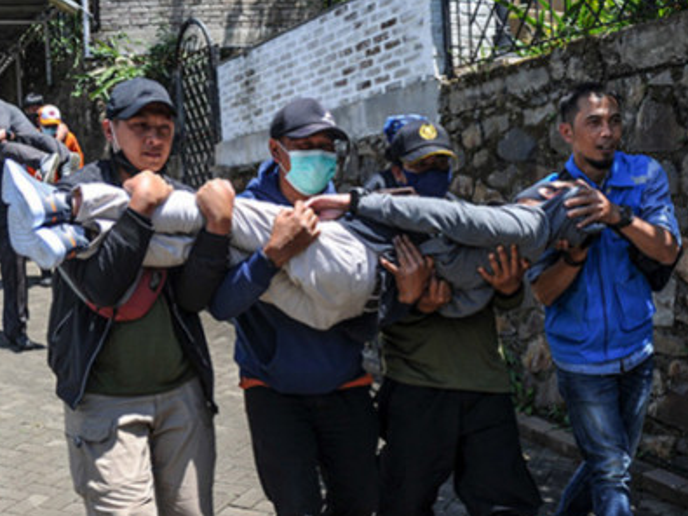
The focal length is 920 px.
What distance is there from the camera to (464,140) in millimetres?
6968

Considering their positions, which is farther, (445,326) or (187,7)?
(187,7)

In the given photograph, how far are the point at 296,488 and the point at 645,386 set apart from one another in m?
1.44

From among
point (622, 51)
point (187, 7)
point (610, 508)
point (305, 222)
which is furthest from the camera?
point (187, 7)

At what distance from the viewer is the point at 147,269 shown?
3.01 meters

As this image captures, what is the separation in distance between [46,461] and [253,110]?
216 inches

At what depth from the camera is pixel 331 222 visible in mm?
3082

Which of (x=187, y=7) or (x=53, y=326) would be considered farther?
(x=187, y=7)

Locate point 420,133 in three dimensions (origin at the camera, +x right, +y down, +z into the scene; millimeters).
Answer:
(279, -453, 3384)

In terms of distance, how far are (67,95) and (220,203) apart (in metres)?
15.4

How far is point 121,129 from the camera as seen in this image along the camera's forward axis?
3.04m

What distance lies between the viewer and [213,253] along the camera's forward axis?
2947mm

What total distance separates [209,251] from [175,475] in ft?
2.53

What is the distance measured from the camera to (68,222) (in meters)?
2.81

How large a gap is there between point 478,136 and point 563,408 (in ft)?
6.81

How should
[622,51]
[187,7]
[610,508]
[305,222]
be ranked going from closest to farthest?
[305,222] < [610,508] < [622,51] < [187,7]

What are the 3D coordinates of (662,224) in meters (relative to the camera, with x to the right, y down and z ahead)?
(1.20, -0.13, 3.50)

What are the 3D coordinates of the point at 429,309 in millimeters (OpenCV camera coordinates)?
(299, 181, 3239)

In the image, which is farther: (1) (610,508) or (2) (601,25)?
(2) (601,25)

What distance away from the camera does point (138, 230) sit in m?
2.83

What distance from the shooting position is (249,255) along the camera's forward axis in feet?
10.1

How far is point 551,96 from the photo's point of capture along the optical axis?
6.04 meters

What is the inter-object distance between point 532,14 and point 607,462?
3.96 metres
